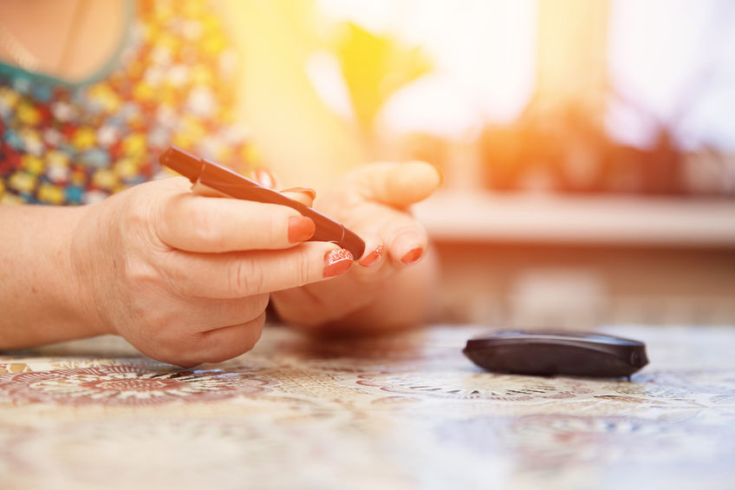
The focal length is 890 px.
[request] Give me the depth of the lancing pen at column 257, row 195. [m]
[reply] It's 0.37 m away.
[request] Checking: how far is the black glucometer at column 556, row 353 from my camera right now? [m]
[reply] I'd say 0.44 m.
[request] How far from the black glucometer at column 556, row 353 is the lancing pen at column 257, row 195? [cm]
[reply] Straight line: 17 cm.
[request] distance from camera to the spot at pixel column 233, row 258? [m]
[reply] That's 0.38 m.
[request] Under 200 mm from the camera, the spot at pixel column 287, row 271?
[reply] no
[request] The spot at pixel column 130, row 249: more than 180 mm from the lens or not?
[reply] yes
